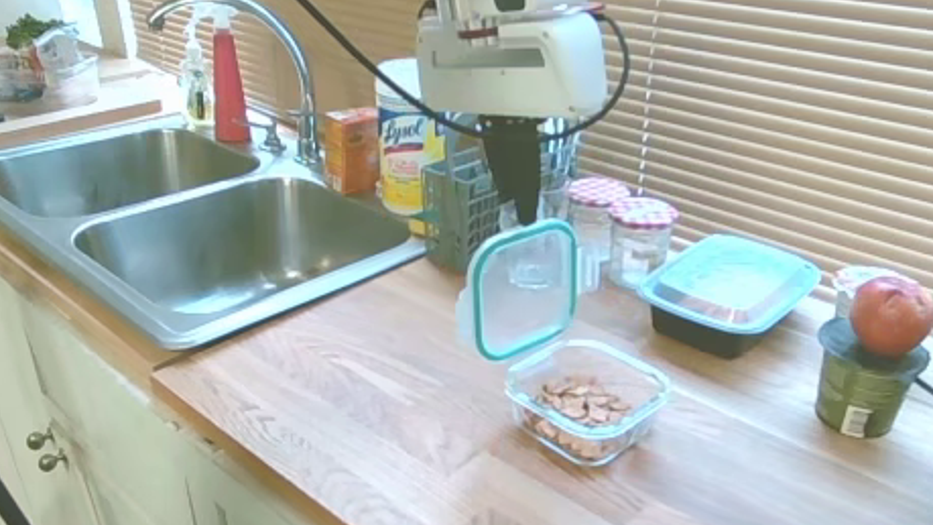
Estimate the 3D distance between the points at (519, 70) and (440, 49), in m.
0.104
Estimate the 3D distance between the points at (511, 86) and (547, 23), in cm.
7.4
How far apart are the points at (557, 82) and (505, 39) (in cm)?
6.2
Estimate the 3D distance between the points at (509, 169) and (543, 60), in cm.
11.3
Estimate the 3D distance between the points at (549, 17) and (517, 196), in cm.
16.6
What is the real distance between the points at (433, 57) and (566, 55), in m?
0.168
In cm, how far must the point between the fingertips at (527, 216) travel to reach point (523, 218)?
1.4
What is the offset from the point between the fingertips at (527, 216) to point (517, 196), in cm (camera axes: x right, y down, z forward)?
-1.0, -1.5, -1.9
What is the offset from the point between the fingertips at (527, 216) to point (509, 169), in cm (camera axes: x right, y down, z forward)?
-1.7, -3.7, -2.4
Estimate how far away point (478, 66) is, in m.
0.647
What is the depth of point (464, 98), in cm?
67.7
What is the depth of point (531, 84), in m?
0.606
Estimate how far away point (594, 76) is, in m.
0.579
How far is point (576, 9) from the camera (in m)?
0.573
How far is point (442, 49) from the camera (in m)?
0.680
